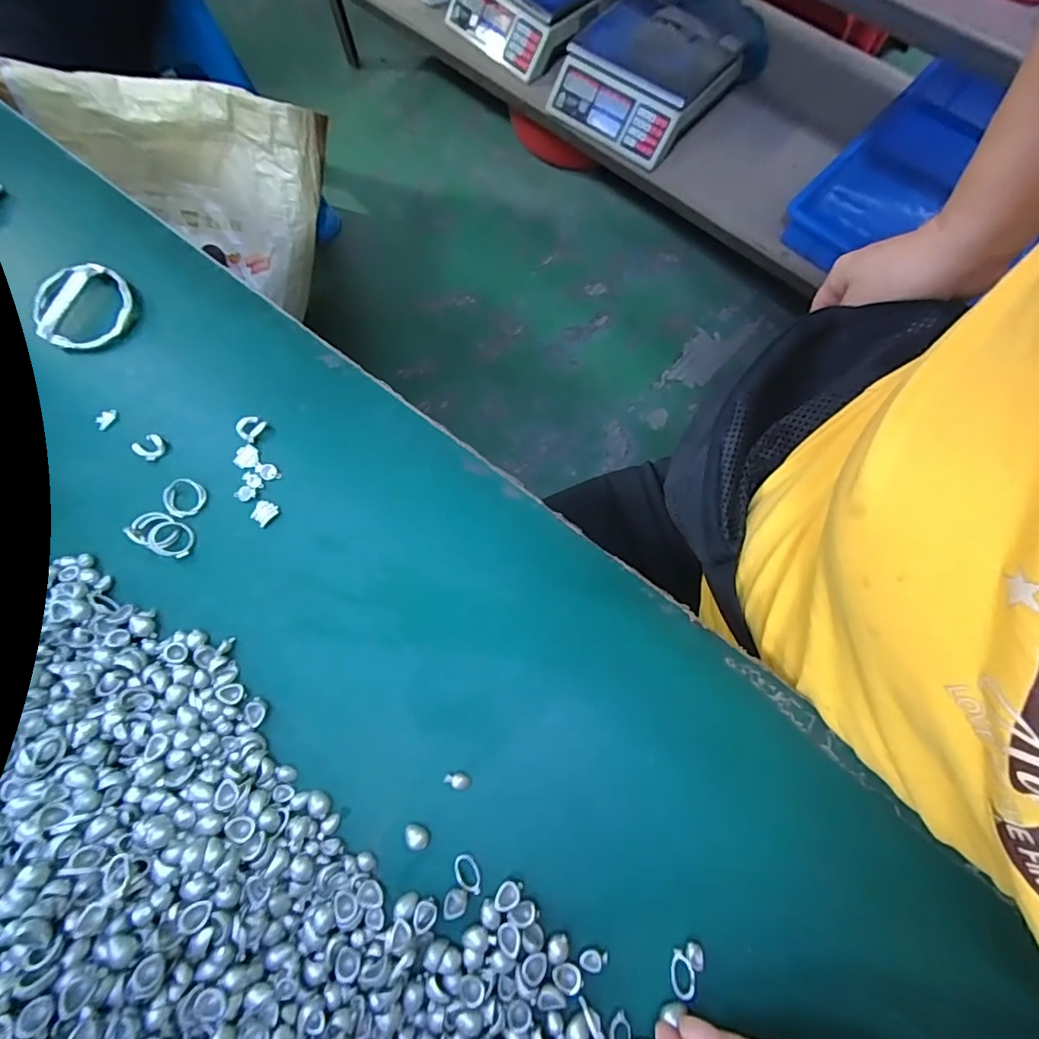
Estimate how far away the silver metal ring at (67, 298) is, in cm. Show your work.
Edge pixels: (32, 309), (137, 309)
True span ~ 6.9 cm
Span in pixels = 137 - 32 = 105 px
Focal length ~ 500 px
Depth = focal length * true span / span in pixels = 500 * 6.9 / 105 = 32.9 cm
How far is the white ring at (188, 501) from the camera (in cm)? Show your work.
Edge pixels: (162, 498), (208, 498)
True span ~ 2.7 cm
Span in pixels = 208 - 162 = 46 px
Depth = focal length * true span / span in pixels = 500 * 2.7 / 46 = 29.3 cm
